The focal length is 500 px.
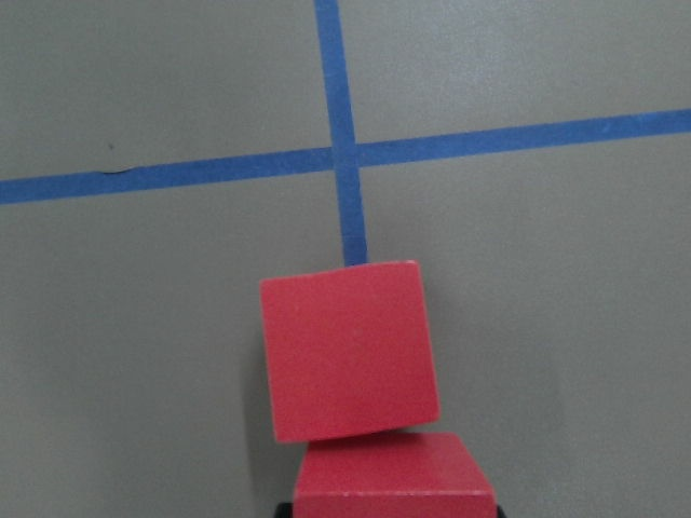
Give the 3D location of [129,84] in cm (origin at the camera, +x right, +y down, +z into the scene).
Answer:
(-9.2, -7.3, 21.2)

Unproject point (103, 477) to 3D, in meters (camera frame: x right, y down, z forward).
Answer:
(-0.096, 0.088, 0.197)

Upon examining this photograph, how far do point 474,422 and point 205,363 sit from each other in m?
0.110

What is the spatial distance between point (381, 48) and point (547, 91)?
7.2 cm

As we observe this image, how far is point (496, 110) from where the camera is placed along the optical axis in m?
0.209

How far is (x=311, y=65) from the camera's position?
211 millimetres

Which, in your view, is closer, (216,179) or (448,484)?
(448,484)

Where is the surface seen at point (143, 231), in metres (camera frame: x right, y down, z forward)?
(-0.084, -0.011, 0.206)

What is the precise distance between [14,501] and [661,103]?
1.019 feet

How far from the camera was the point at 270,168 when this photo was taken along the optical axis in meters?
0.208

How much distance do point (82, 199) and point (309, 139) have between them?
0.098 metres

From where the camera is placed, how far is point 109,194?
208 millimetres

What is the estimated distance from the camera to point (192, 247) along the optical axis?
20.5 centimetres

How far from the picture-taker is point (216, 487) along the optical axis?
0.645ft

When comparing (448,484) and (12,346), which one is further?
(12,346)

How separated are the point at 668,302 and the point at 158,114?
0.737 ft

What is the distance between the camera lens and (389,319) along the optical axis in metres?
0.153

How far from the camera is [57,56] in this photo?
21.3 cm

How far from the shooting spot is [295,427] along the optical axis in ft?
0.493

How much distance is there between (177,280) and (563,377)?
16.1 centimetres
